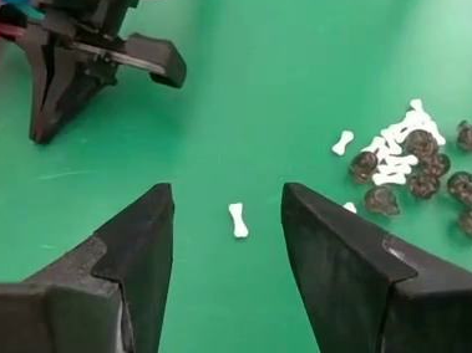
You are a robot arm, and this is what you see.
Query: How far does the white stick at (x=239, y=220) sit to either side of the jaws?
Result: right: 2.2 centimetres
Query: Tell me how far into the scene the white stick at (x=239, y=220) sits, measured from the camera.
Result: 27.2 centimetres
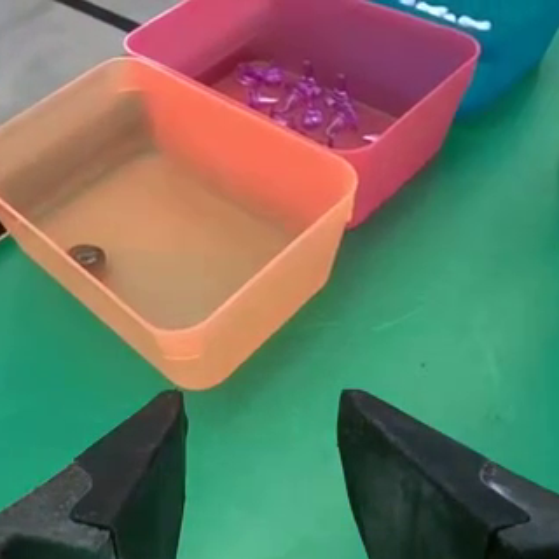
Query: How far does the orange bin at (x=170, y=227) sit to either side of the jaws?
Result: left: 3.6 centimetres
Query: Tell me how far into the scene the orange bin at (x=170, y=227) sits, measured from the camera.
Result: 36.5 centimetres
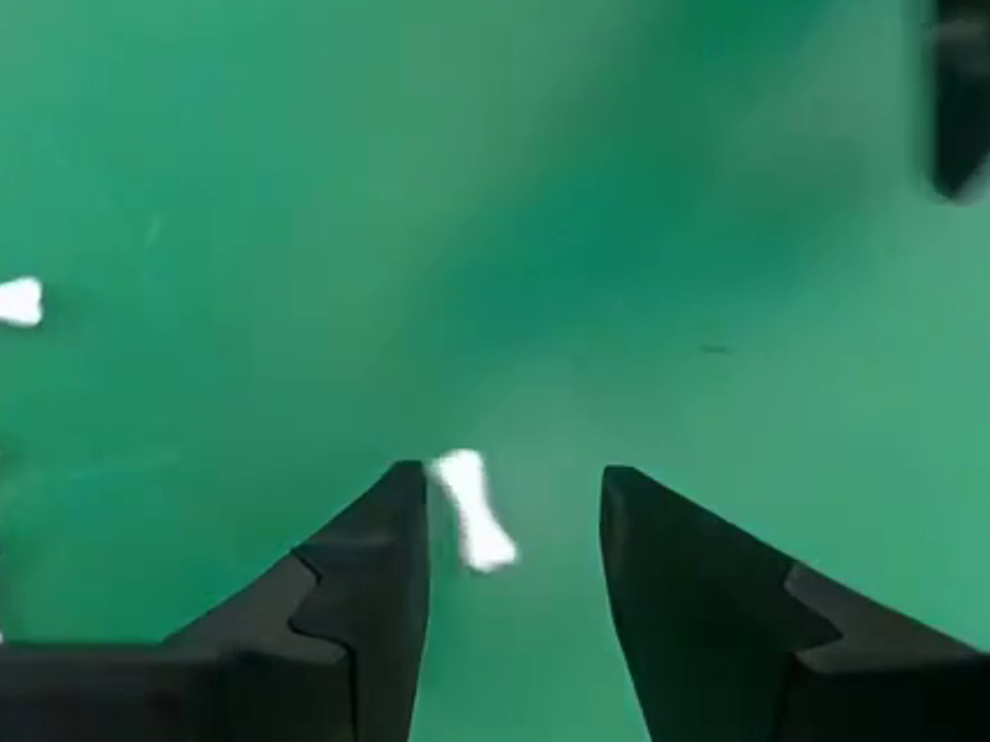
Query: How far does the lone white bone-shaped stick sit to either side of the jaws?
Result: left: 0.4 centimetres
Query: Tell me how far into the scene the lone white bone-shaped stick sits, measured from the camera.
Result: 16.4 centimetres
